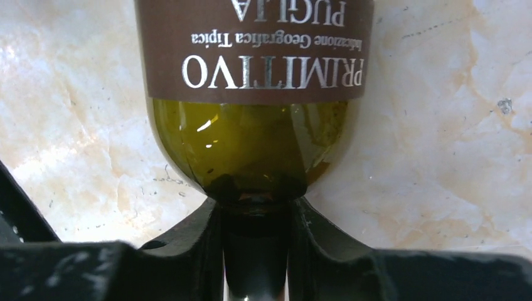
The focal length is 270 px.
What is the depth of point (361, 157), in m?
0.142
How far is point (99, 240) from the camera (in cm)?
17.2
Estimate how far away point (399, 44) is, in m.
0.124
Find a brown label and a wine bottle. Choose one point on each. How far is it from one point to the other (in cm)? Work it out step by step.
Brown label: pixel (235, 51), depth: about 8.0 cm
Wine bottle: pixel (255, 63), depth: about 8.1 cm
Difference across the image: about 0.7 cm
Depth difference = 8.1 - 8.0 = 0.1 cm
Total distance = sqrt(difference across the image^2 + depth difference^2) = sqrt(0.7^2 + 0.1^2) = 0.7 cm
